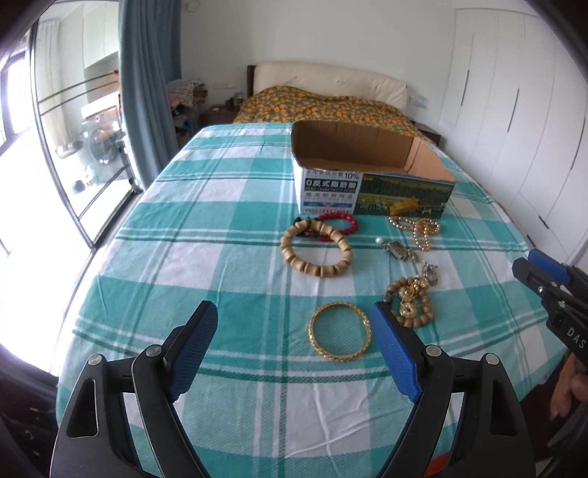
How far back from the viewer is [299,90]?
1835 millimetres

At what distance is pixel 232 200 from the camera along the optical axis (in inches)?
14.59

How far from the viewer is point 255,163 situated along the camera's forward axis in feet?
1.546

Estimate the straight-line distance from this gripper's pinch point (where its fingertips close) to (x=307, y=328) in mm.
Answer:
105

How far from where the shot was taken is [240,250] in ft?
0.961

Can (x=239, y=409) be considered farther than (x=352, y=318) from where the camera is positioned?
No

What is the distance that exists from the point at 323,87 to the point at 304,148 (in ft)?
6.513

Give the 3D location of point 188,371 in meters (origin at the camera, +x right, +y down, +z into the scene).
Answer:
(-0.042, 0.051, 0.074)

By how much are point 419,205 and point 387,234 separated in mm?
87

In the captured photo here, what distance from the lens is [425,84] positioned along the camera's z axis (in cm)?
186.9

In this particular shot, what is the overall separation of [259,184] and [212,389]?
34.5 cm

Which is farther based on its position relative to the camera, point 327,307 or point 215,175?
point 215,175

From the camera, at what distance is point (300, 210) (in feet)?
1.140

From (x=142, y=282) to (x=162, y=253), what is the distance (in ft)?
0.174

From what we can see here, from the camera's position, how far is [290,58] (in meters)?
1.784

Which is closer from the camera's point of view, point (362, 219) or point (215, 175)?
point (362, 219)

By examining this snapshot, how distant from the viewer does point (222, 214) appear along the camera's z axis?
0.345 metres

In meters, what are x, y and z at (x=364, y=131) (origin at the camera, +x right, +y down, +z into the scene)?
(0.159, -0.244, 0.435)

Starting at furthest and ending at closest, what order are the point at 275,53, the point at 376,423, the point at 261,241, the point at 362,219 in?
the point at 275,53 > the point at 362,219 > the point at 261,241 > the point at 376,423

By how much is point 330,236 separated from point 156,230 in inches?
10.47

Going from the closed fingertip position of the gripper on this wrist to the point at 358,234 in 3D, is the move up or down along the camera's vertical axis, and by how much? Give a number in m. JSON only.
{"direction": "up", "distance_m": 0.048}

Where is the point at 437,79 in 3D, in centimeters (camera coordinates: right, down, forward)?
(178.7, -200.5, 179.2)

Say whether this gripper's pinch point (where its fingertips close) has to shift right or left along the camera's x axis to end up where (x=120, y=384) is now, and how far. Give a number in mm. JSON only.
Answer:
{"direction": "left", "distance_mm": 64}

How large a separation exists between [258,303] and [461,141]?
2.836 metres

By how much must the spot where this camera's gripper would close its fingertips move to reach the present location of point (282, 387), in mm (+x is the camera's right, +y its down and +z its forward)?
(-8, 96, 47)

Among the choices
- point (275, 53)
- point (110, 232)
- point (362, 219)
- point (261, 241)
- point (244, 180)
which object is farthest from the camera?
point (275, 53)

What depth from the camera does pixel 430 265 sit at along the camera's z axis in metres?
0.279
